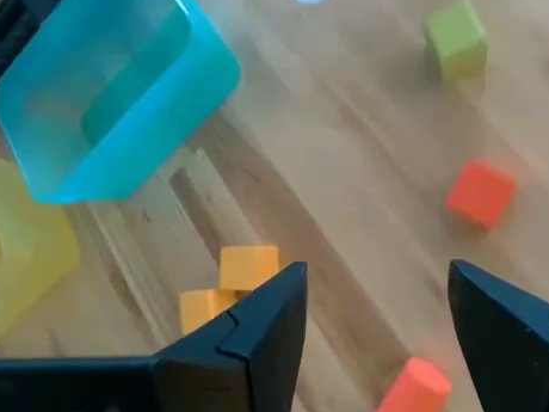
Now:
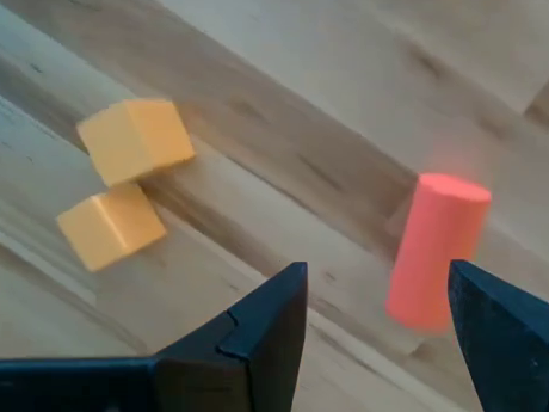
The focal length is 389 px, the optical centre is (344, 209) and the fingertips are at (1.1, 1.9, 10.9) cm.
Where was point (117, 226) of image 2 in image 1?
[214, 314]
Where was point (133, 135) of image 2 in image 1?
[251, 268]
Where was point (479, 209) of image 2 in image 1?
[439, 399]
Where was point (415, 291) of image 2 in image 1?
out of view
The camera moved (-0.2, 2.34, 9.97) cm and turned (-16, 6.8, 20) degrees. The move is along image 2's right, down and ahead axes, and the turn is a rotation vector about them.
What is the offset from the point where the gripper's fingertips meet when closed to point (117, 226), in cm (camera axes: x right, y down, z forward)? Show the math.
Same point in image 1: (214, 314)
Lens distortion: small
With the camera's turn undone = (214, 314) rotated by (16, -6.8, -20) degrees = (195, 252)
Shift in x = 195 - 117 = 78 px
Pixels from centre = 195 - 344 = -149 px
Depth = (focal length * move right - pixels from centre * move ahead) / shift = (389 * (-0.2) - (-149) * 9.97) / 78 = (-77.8 - (-1485.53)) / 78 = 1407.73 / 78 = 18.0 cm
Right of the camera = (x - centre x) * depth / focal length = (117 - 344) * 18.0 / 389 = -10.5 cm
Down from the camera = (y - centre y) * depth / focal length = (226 - 209) * 18.0 / 389 = 0.8 cm
From the fingertips = (right, down, depth) - fingertips = (-10.5, 0.8, 18.0) - (1.1, 1.9, 10.9) = (-11.6, -1.1, 7.1) cm
Between the fingers? no
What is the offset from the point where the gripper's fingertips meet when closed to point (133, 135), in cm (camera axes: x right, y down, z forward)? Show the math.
Same point in image 1: (251, 268)
Lens distortion: small
With the camera's turn undone = (251, 268) rotated by (16, -6.8, -20) degrees = (211, 198)
Shift in x = 211 - 133 = 78 px
Pixels from centre = 211 - 344 = -133 px
Depth = (focal length * move right - pixels from centre * move ahead) / shift = (389 * (-0.2) - (-133) * 9.97) / 78 = (-77.8 - (-1326.01)) / 78 = 1248.21 / 78 = 16.0 cm
Right of the camera = (x - centre x) * depth / focal length = (133 - 344) * 16.0 / 389 = -8.7 cm
Down from the camera = (y - centre y) * depth / focal length = (135 - 209) * 16.0 / 389 = -3.0 cm
From the fingertips = (right, down, depth) - fingertips = (-8.7, -3.0, 16.0) - (1.1, 1.9, 10.9) = (-9.8, -4.9, 5.1) cm
Between the fingers? no
